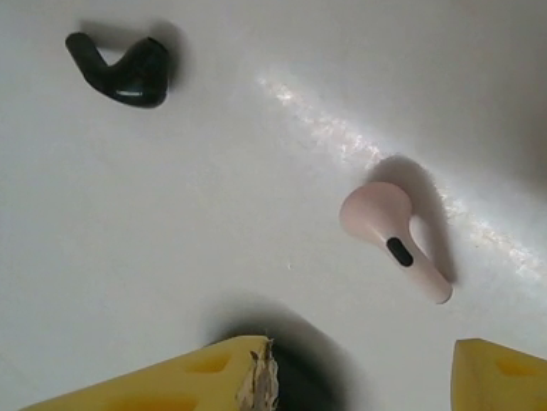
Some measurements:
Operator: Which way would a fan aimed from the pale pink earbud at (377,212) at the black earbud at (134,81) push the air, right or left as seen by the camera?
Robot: left
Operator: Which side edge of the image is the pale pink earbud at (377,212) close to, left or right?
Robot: right
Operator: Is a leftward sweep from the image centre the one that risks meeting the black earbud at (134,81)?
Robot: yes
